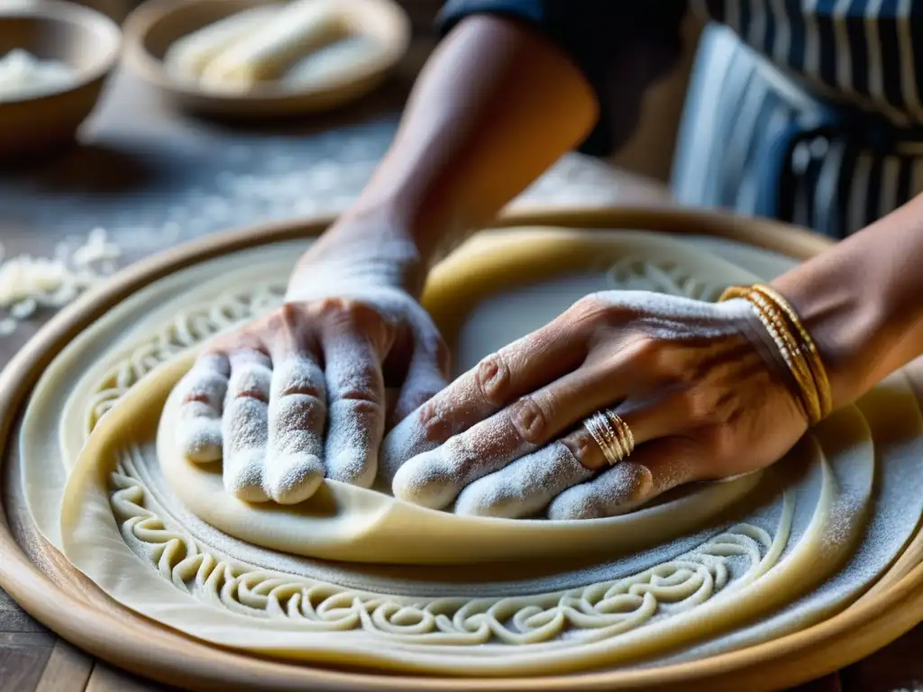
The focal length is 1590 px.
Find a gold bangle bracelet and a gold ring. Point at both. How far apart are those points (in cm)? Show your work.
Gold bangle bracelet: at (790, 347), depth ≈ 64.4 cm
Gold ring: at (610, 434), depth ≈ 61.5 cm
Offset across the image ≈ 8.2 cm
Depth offset = 64.4 - 61.5 = 2.9 cm
Straight-line distance = √(offset across the image² + depth offset²) = √(8.2² + 2.9²) = 8.7 cm
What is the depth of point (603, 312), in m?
0.644
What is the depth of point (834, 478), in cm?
63.8
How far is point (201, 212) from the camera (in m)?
0.919
